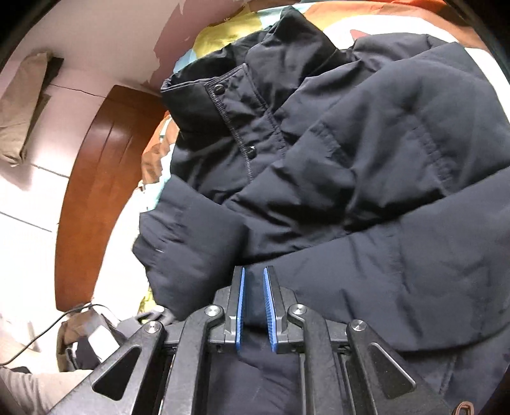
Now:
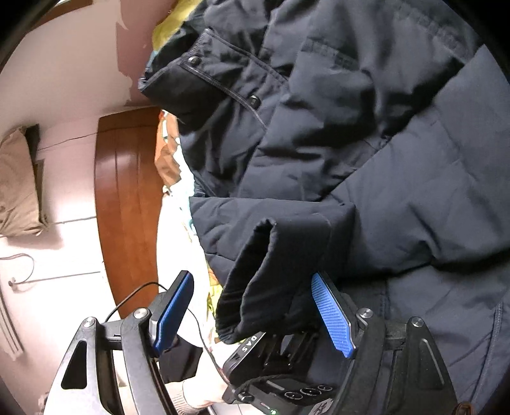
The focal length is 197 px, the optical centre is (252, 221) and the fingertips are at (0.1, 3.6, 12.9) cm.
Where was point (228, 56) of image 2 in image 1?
[248, 100]
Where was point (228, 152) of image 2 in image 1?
[210, 185]
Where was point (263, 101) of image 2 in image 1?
[259, 155]
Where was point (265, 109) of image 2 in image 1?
[257, 163]
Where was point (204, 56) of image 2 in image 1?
[229, 89]
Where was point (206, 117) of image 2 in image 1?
[205, 144]
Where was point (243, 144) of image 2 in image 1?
[226, 184]
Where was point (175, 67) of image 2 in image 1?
[200, 86]
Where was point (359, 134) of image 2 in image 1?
[326, 220]
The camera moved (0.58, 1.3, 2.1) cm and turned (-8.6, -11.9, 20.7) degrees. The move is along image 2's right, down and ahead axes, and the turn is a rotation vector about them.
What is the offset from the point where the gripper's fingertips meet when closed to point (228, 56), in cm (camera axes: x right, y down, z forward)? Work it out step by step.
In image 1: (248, 100)
Lens distortion: too large to triangulate
Estimated depth: about 15.4 cm
Right of the camera: about -2.5 cm
Down from the camera: about -17.5 cm
Offset = (right, down, depth) - fingertips = (-2.5, -17.5, 15.4) - (0.1, 3.6, 12.9) = (-2.6, -21.1, 2.5) cm
Would the fingertips close on that exact spot? no
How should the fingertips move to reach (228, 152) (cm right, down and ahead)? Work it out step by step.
In image 1: (210, 185)
Lens distortion: too large to triangulate
Estimated depth: about 24.6 cm
Right of the camera: about -3.1 cm
Down from the camera: about -9.0 cm
Offset = (right, down, depth) - fingertips = (-3.1, -9.0, 24.6) - (0.1, 3.6, 12.9) = (-3.2, -12.6, 11.7) cm
Would the fingertips close on that exact spot? no
